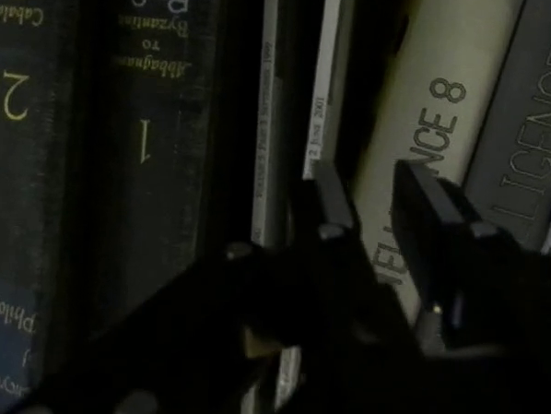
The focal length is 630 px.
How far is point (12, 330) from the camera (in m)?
0.230
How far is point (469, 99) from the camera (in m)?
0.268
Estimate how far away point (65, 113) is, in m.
0.222
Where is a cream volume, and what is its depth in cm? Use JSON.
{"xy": [444, 37], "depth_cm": 26.8}
